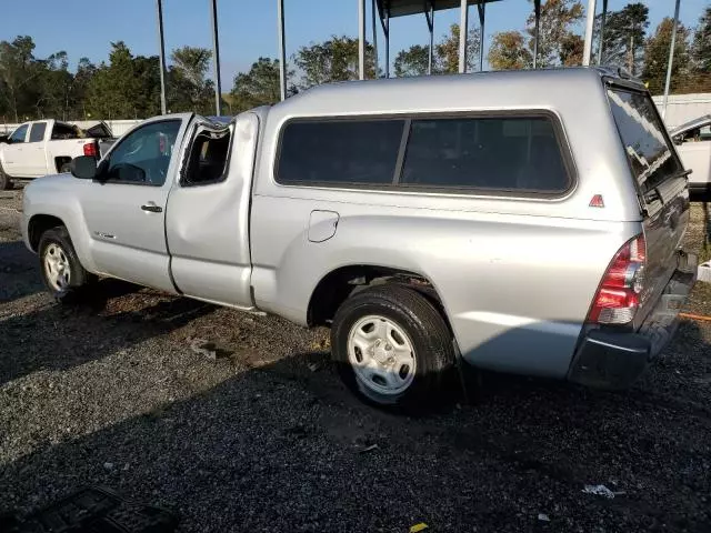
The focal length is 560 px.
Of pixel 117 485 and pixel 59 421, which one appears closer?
pixel 117 485

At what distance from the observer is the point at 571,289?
2699 millimetres

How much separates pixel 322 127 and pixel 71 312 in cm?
339

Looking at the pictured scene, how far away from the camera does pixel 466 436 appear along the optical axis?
3.27m

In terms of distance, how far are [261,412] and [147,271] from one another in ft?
5.94

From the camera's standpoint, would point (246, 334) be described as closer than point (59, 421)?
No

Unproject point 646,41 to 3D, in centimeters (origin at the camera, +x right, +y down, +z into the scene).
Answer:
(2154, -1668, 4156)

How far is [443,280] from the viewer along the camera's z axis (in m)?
3.02

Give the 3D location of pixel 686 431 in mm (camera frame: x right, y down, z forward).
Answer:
(1935, 966, 3281)

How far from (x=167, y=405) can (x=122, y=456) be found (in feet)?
1.92

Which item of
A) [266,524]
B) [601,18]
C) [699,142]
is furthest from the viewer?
[601,18]

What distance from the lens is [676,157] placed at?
13.1 feet

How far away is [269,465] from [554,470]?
151 centimetres

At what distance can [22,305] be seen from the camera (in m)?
5.64

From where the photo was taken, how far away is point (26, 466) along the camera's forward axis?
3.00 m

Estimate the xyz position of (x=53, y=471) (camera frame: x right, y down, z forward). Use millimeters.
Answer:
(-1593, 1083, 2961)

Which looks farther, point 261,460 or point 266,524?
point 261,460

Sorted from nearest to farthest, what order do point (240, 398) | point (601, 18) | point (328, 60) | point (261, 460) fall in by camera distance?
point (261, 460)
point (240, 398)
point (601, 18)
point (328, 60)

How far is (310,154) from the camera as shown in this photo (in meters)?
3.69

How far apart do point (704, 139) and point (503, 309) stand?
10.5 meters

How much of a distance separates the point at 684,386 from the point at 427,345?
76.5 inches

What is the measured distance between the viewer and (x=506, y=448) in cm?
315

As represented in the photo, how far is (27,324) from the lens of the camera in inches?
202
